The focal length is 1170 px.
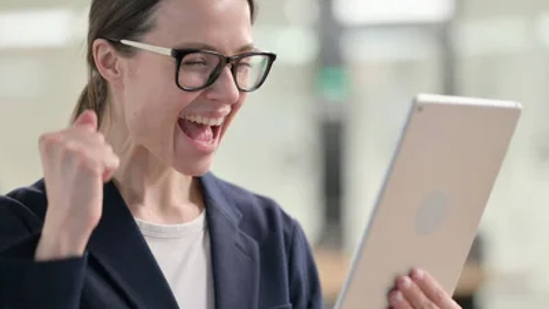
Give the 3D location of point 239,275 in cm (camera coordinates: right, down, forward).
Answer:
(-6, 19, 185)

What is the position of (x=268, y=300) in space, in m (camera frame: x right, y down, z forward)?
(-0.01, 0.23, 1.88)

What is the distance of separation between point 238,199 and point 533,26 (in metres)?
8.89

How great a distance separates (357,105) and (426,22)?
0.95 metres

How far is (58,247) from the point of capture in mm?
1586

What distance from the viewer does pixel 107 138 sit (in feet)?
6.17

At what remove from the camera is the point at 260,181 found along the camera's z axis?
976cm

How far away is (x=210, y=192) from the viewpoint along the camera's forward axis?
1925 millimetres

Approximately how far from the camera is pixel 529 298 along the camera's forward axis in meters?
10.4

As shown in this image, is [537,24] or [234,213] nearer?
[234,213]

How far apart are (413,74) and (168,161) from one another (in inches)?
339

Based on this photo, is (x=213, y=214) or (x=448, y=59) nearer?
(x=213, y=214)

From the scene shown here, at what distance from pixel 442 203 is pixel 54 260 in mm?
572

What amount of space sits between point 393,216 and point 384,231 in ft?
0.08

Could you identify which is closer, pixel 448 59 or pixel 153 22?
pixel 153 22

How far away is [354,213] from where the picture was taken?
999 centimetres

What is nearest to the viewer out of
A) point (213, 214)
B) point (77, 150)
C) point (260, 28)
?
point (77, 150)

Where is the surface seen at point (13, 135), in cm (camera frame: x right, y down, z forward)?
(-196, -14, 876)

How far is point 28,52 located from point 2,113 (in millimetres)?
505

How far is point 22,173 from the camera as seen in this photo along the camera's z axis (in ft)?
28.6

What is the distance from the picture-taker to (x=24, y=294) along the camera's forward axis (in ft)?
5.12

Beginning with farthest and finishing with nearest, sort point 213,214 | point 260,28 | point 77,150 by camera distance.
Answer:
1. point 260,28
2. point 213,214
3. point 77,150

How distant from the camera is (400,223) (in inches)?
65.4
